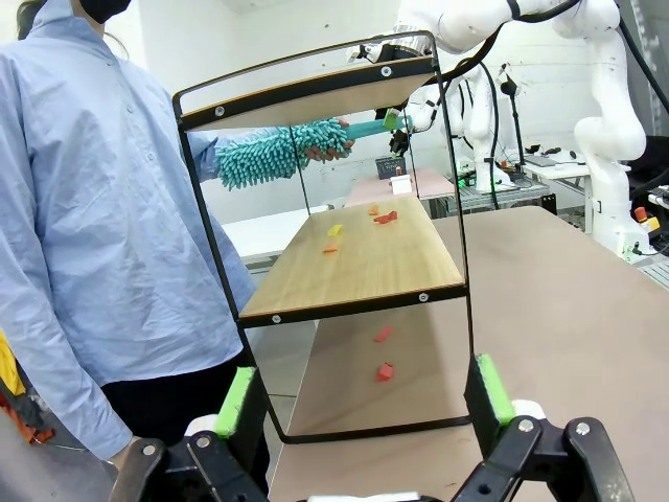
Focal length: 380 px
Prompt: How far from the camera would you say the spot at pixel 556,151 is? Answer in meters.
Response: 2.455 m from the camera.

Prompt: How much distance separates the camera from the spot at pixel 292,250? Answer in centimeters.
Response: 48.4 cm from the camera.

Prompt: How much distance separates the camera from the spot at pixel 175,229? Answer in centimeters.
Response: The camera is 50.2 cm from the spot at pixel 175,229.

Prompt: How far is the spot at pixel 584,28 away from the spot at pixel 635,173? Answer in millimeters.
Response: Roughly 1874 mm.

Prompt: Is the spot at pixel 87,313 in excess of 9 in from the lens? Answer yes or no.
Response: Yes.

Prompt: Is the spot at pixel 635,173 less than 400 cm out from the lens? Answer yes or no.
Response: Yes.

